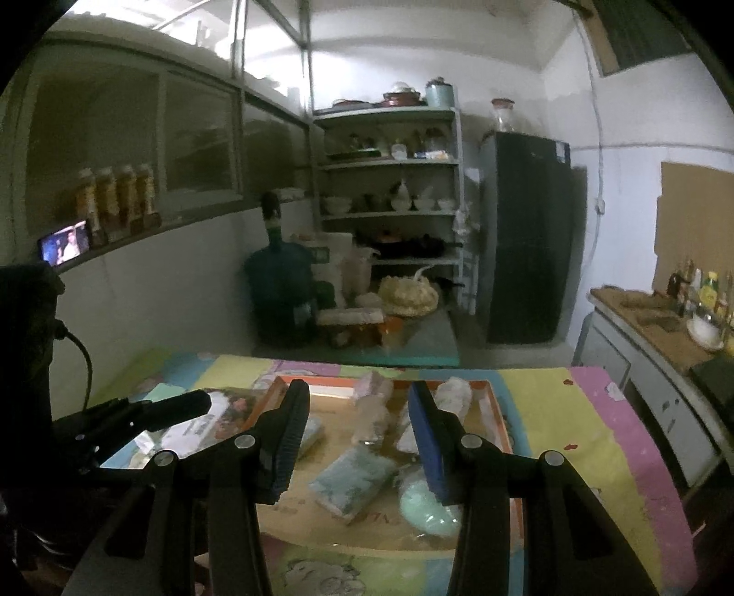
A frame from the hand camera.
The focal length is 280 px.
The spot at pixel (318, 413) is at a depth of 35.3 centimeters.
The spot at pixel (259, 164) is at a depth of 124.1 centimeters.
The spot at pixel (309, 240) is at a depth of 128.9 centimeters.
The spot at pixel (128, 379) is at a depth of 42.5 centimeters.
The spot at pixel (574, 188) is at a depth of 141.6 centimeters.
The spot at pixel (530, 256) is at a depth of 157.8 centimeters.
